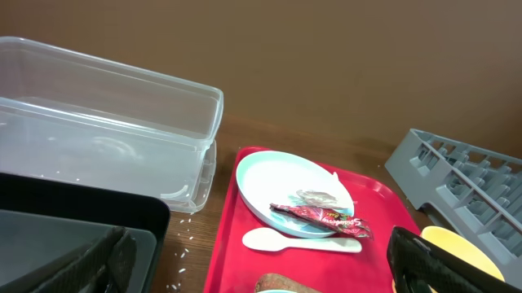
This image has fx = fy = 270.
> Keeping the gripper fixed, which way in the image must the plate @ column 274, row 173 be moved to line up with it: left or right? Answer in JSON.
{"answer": "left"}
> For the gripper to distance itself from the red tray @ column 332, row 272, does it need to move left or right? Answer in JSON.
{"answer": "left"}
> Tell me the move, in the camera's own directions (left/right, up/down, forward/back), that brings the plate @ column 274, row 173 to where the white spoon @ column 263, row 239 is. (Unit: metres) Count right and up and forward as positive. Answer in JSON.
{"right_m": -0.019, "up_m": -0.066, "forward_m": -0.126}
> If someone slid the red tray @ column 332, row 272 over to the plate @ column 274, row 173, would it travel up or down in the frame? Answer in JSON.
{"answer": "up"}
